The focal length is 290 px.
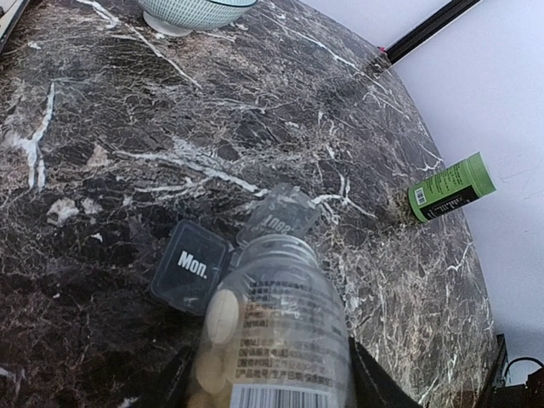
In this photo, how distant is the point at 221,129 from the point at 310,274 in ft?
0.449

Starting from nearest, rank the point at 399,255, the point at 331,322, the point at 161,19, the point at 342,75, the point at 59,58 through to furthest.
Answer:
the point at 331,322 → the point at 59,58 → the point at 161,19 → the point at 399,255 → the point at 342,75

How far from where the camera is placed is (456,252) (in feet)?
1.251

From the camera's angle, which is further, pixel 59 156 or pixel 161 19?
pixel 161 19

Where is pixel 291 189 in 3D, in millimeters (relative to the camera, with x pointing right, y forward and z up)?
(20, 215, 12)

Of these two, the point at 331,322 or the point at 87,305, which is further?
the point at 87,305

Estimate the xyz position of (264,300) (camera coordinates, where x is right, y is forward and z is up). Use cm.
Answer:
(0.0, 7.9, -2.7)

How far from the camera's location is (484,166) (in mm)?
252

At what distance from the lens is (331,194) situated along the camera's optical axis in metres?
0.241

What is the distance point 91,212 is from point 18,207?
0.128 feet

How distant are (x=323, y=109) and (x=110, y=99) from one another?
0.693 feet

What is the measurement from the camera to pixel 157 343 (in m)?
0.122

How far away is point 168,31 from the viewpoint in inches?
7.94

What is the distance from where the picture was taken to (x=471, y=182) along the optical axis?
0.264 meters

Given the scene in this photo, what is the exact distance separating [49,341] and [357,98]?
40.0 centimetres

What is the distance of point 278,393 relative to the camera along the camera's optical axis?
57 millimetres

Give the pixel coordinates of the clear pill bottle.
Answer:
(276, 328)

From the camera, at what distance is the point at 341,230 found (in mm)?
231
